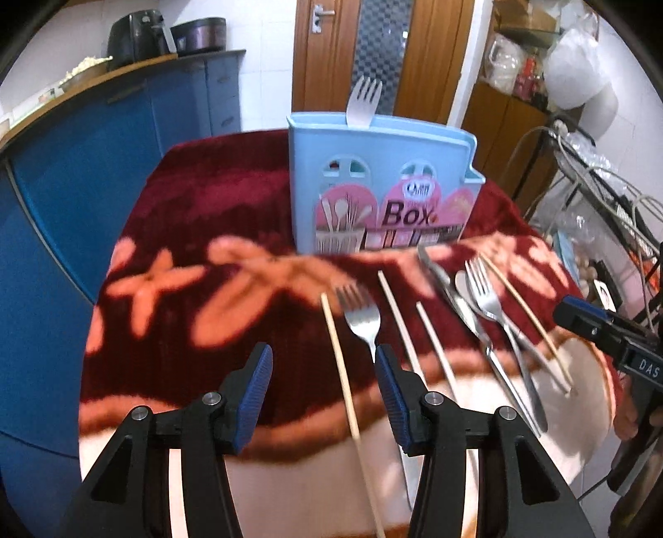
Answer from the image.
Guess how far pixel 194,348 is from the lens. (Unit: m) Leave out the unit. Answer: 0.157
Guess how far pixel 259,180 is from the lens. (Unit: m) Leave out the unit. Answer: 0.289
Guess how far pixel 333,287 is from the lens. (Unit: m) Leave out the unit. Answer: 0.199
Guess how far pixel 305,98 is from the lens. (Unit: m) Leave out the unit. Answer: 1.091
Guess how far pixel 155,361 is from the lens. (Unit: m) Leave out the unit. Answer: 0.147
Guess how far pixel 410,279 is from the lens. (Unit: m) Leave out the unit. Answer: 0.210
